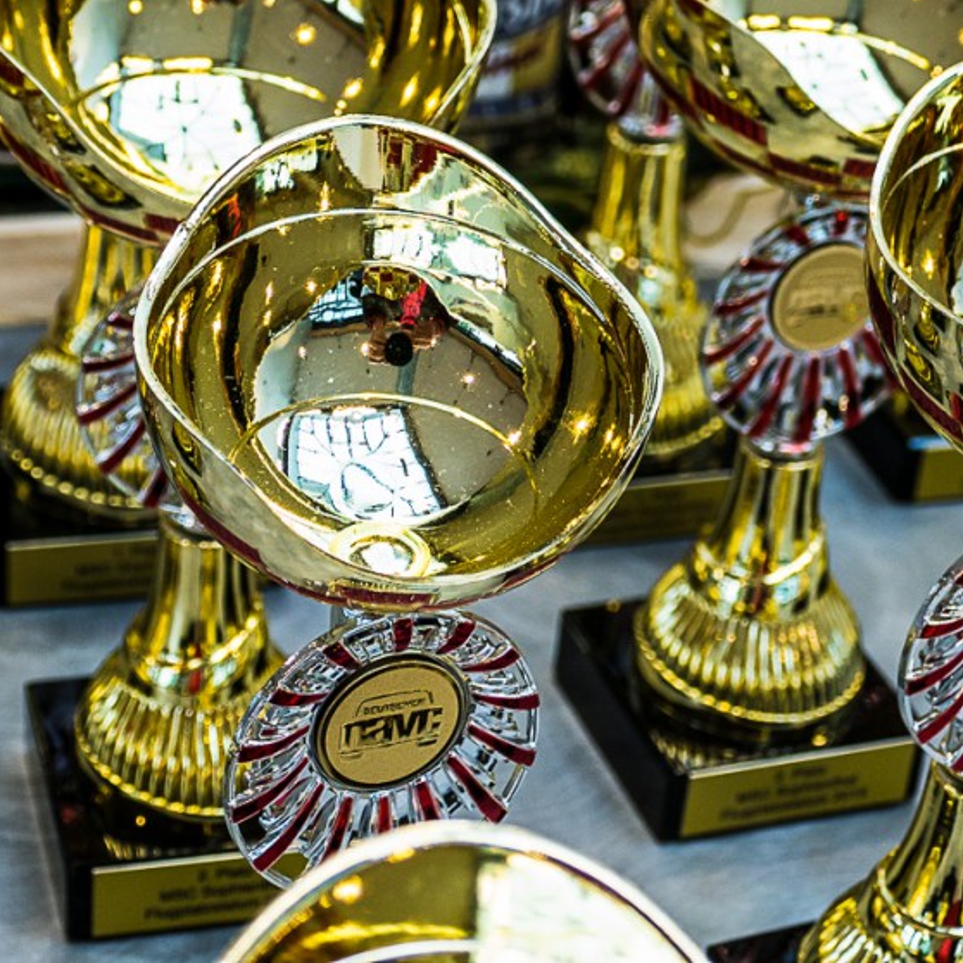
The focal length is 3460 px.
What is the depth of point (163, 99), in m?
0.786
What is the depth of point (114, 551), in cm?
90.8
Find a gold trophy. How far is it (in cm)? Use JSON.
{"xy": [128, 133], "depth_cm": 77.2}
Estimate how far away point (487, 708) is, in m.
0.691
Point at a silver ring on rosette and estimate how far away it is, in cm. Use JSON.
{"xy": [380, 737], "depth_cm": 68.6}
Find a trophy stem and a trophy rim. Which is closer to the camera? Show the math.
Trophy stem: pixel (658, 278), depth ≈ 96.6 cm
Trophy rim: pixel (75, 118), depth ≈ 75.2 cm
Compare the depths: 75.2 < 96.6
Closer: trophy rim
